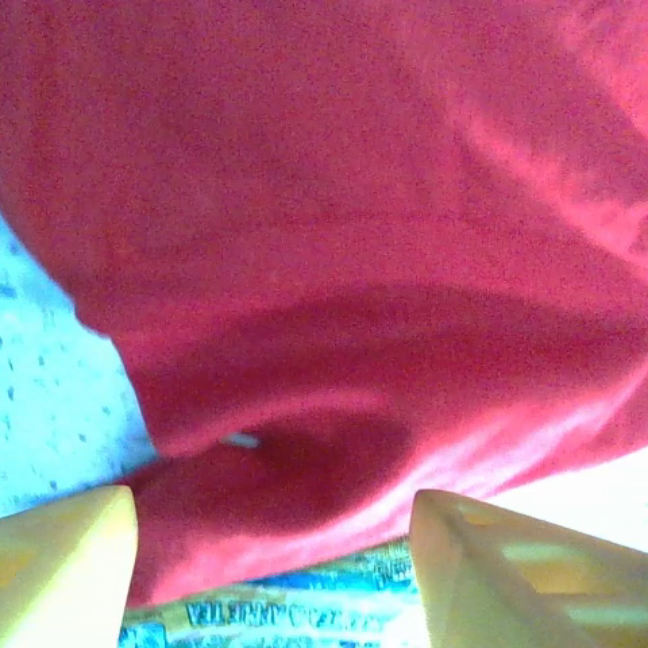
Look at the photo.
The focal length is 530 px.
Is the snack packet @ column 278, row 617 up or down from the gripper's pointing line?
down
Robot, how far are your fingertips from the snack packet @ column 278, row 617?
8.1 centimeters
